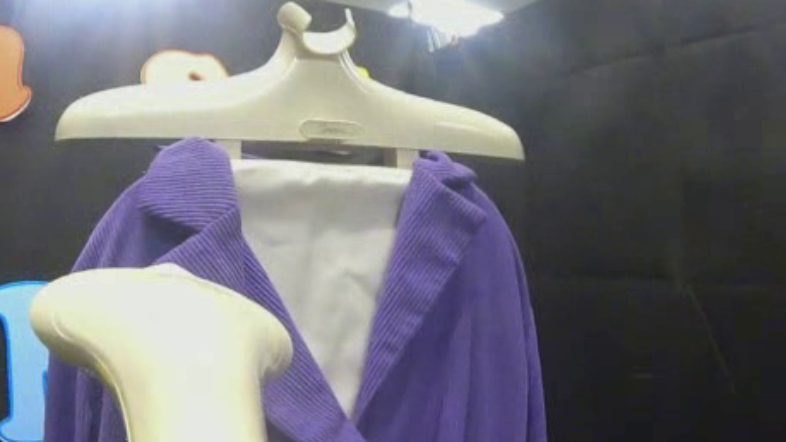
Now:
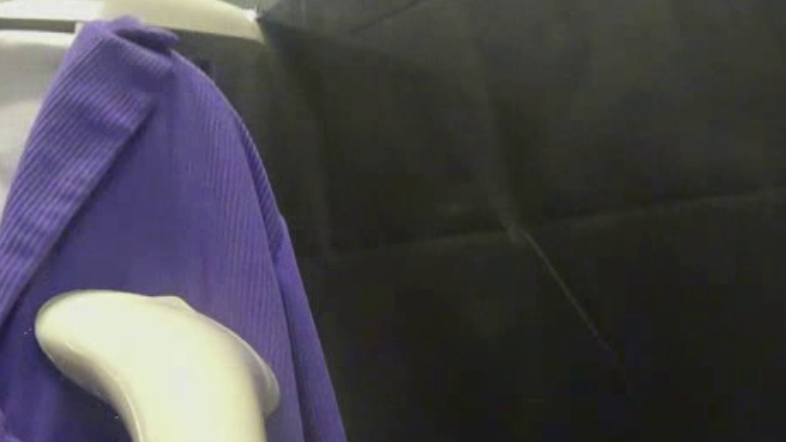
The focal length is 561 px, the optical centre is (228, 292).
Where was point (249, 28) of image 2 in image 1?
[512, 147]
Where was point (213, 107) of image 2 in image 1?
[497, 232]
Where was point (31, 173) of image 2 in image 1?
[392, 292]
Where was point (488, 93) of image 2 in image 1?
[675, 160]
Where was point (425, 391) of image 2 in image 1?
[591, 406]
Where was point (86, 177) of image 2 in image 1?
[429, 298]
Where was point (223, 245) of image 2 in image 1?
[498, 338]
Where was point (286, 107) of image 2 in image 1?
hidden
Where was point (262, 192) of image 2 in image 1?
[522, 295]
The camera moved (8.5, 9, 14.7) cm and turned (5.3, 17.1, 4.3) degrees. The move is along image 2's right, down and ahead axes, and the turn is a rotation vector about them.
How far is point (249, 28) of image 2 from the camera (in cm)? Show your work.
In image 1: (512, 147)
Lens distortion: too large to triangulate
Estimated depth: about 34.4 cm
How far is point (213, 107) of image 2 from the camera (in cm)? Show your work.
In image 1: (497, 232)
Lens distortion: too large to triangulate
Estimated depth: about 28.6 cm
